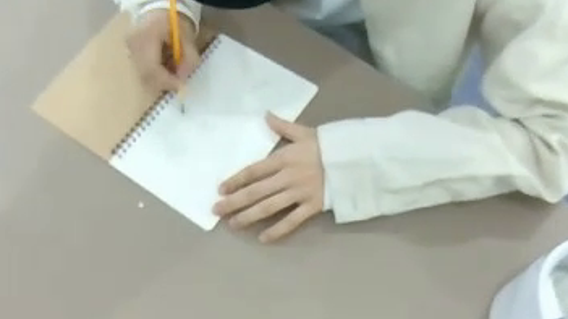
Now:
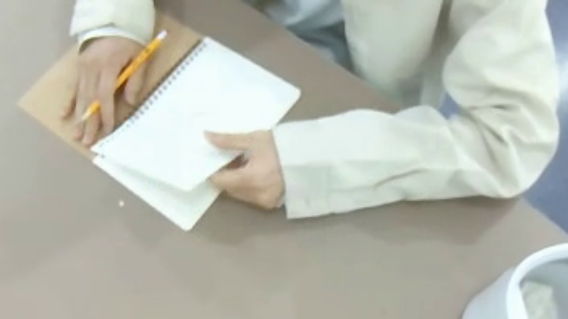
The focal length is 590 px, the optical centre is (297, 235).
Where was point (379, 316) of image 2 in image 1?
[407, 310]
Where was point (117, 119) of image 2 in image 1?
[134, 119]
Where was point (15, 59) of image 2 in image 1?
[25, 62]
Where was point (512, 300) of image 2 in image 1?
[543, 291]
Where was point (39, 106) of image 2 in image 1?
[54, 108]
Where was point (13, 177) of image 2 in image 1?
[29, 182]
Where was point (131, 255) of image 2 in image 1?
[153, 257]
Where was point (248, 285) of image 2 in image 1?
[273, 284]
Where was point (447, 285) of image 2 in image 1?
[474, 277]
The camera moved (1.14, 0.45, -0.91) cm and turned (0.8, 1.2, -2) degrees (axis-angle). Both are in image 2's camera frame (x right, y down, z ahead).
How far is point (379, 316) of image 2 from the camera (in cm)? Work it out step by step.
In image 1: (407, 310)
Lens distortion: small
Without the rotation = (407, 310) rotated by (-0.8, -1.2, 2) degrees = (392, 322)
Shift in x = 392 − 379 = 13 px
Pixels from centre = 392 − 297 = 95 px
Depth = (focal length × move right − pixels from centre × move ahead) ÷ shift = (590 × 1.14 − 95 × (-0.91)) ÷ 13 = (672.6 − (-86.45)) ÷ 13 = 759.05 ÷ 13 = 58.4 cm
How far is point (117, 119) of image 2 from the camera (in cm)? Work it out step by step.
In image 1: (134, 119)
Lens distortion: too large to triangulate
Depth ≈ 65.0 cm
